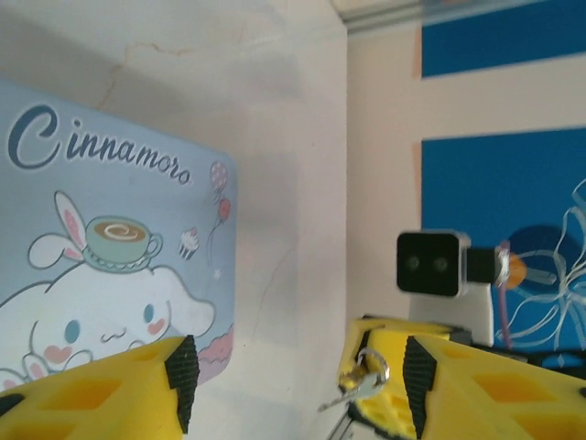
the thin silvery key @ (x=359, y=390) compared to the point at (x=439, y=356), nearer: the point at (x=439, y=356)
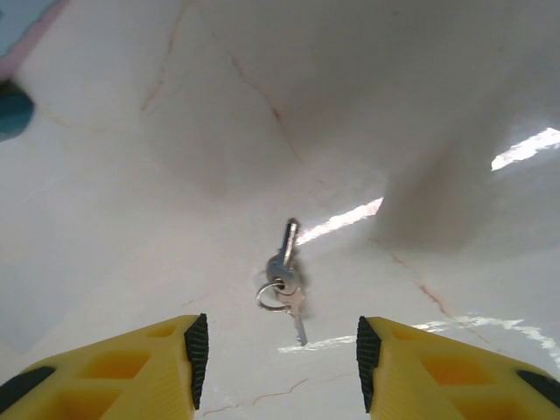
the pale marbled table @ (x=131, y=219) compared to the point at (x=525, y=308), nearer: the point at (x=525, y=308)
